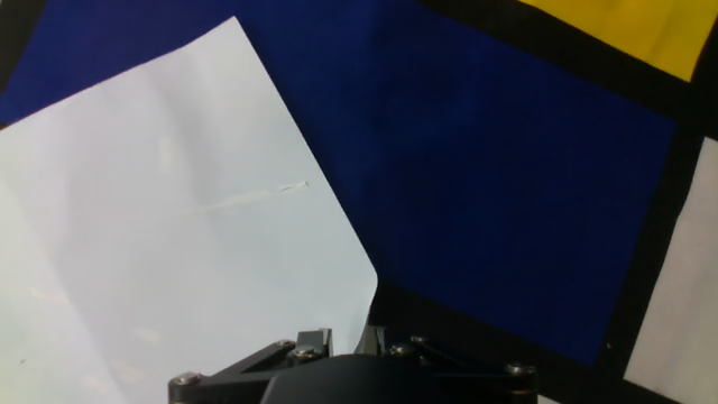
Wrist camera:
Checking: how far is the spot at pixel 443,65 from my camera right now?
A. 29.6 centimetres
B. 52.1 centimetres
Answer: A
Please report the distance between the lens and the spot at pixel 337,19.
A. 29.2 centimetres
B. 14.4 centimetres
Answer: A
What's the depth to the spot at pixel 58,182?
A. 58.5 centimetres
B. 126.2 centimetres
C. 272.5 centimetres
D. 27.1 centimetres
Answer: D
Please tell me the depth of the spot at pixel 618,302 as seen from the camera.
A. 29.7 centimetres
B. 56.2 centimetres
C. 106.4 centimetres
Answer: A
Can you estimate how far the spot at pixel 155,107 is from the spot at pixel 443,65?
A. 4.1 centimetres
B. 8.2 centimetres
C. 16.4 centimetres
Answer: C
Along the viewing direction, how far away is the spot at pixel 155,107?
A. 27.8 centimetres
B. 14.0 centimetres
Answer: A
Find the real distance, not the image one, between the spot at pixel 337,19 and the spot at pixel 193,331.
A. 8.6 centimetres
B. 12.8 centimetres
C. 19.1 centimetres
Answer: C
need distance the spot at pixel 618,302 to the spot at pixel 58,182
A. 19.4 centimetres
B. 31.9 centimetres
Answer: B
